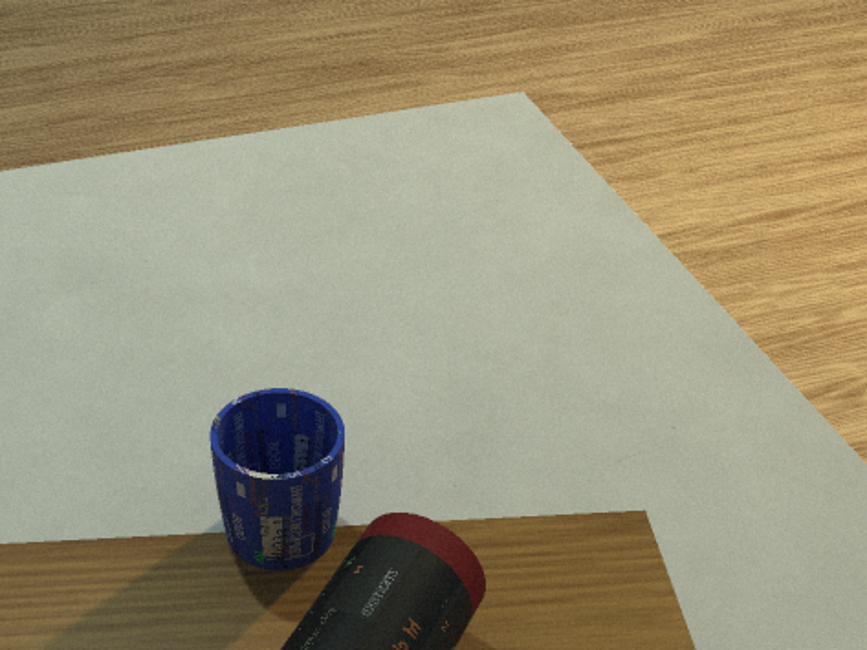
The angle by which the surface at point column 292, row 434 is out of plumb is 3°.
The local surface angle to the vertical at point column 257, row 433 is 3°.
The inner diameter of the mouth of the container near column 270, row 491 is 5 cm.
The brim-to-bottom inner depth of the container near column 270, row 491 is 6 cm.
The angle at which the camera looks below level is 37°.
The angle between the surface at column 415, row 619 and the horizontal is 36°.
